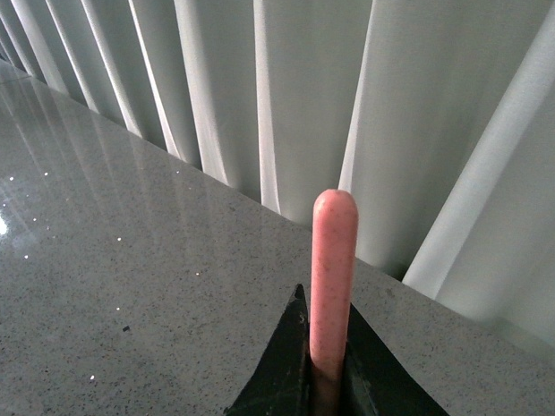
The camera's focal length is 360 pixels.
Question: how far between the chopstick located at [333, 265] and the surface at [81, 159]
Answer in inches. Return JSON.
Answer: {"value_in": 31}

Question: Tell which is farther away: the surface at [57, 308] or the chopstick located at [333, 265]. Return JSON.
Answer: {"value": "surface at [57, 308]"}

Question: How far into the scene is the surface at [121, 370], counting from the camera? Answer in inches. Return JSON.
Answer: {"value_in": 15}

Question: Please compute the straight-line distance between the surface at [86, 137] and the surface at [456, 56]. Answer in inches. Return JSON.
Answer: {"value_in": 30}

